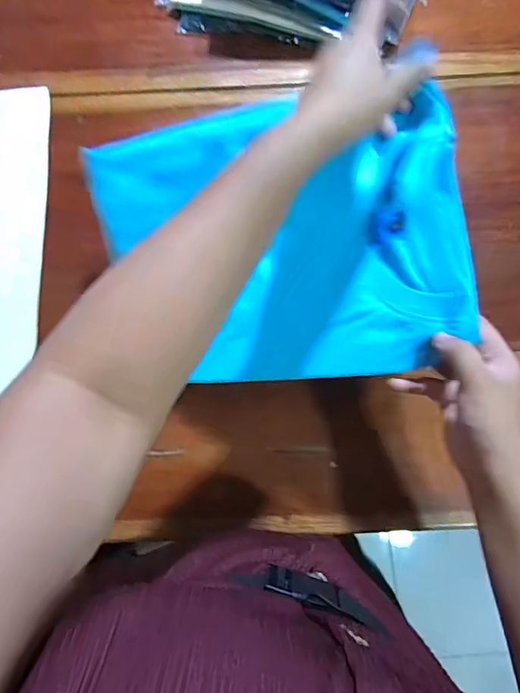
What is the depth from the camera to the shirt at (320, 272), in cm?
39.8
